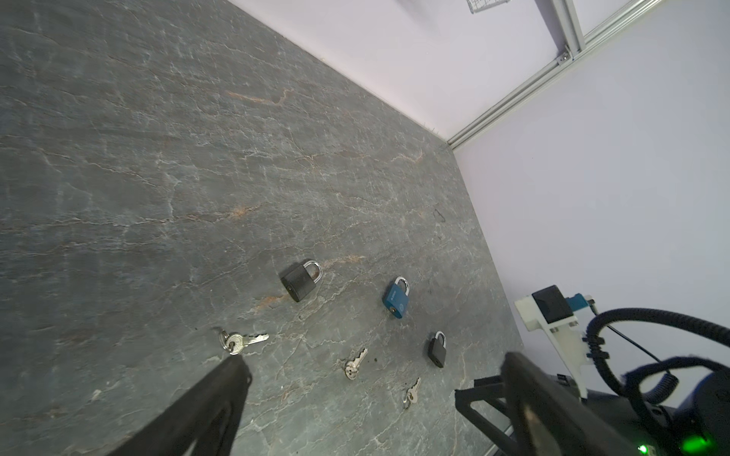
To move the view from the small black padlock at pixel (x=297, y=281) over to the small key at pixel (x=411, y=395), should the frame pan right or left?
Answer:
right
Would a small leftward shift of the gripper, as seen by the wrist camera, take it toward or away from the small key at pixel (x=411, y=395)?
Answer:
away from
